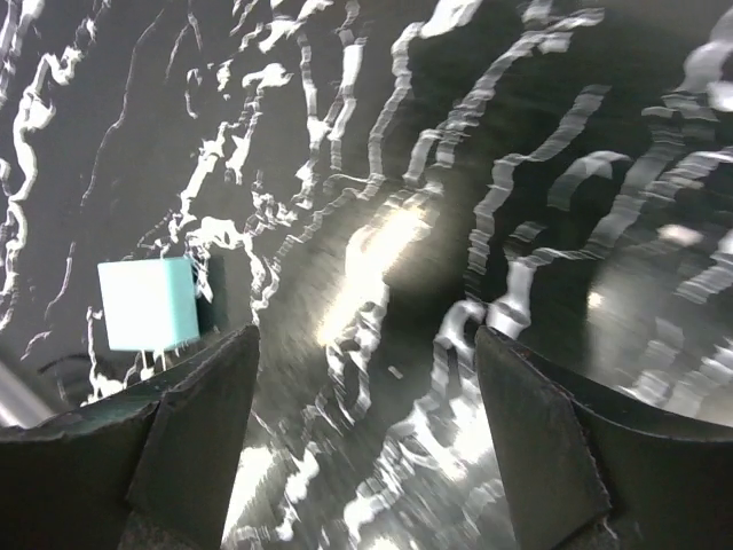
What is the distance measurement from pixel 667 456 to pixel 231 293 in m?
0.20

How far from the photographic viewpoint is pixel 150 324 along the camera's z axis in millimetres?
211

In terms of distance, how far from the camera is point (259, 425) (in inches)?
9.02

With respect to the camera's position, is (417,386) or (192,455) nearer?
(192,455)

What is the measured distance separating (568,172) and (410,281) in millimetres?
76

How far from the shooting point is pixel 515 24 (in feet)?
0.56

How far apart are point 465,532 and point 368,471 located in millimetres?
51

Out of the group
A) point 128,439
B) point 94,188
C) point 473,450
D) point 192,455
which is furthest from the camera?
point 94,188

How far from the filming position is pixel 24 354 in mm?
281

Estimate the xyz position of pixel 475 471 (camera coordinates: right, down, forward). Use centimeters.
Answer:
(4.6, 8.4, 19.5)

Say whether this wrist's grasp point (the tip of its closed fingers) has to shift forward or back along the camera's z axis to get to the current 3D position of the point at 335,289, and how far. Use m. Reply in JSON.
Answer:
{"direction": "forward", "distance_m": 0.058}

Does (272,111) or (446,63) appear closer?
(446,63)

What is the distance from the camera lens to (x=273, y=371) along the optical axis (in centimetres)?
22.3

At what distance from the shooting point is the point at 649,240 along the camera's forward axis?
164 millimetres

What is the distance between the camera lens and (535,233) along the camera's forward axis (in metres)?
0.18

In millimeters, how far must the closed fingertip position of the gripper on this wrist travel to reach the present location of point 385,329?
53

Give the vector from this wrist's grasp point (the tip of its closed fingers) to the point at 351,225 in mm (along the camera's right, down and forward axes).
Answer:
(-7, -44, 51)

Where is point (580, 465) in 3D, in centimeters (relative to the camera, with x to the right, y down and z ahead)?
(3.5, 3.1, 7.4)

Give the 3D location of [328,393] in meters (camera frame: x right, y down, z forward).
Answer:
(-0.020, 0.054, 0.214)

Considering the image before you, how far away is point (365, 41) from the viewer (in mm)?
189

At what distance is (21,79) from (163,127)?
0.344 ft

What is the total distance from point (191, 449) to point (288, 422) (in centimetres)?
13.2

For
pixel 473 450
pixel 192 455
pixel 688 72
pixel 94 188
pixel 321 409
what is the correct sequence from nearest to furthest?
pixel 192 455 → pixel 688 72 → pixel 473 450 → pixel 321 409 → pixel 94 188

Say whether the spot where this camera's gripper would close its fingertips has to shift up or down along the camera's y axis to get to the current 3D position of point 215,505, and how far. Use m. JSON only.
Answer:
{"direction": "down", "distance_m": 0.036}

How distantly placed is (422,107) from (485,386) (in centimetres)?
11.5

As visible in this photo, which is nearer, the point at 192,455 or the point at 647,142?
the point at 192,455

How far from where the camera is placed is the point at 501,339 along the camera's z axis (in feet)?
0.42
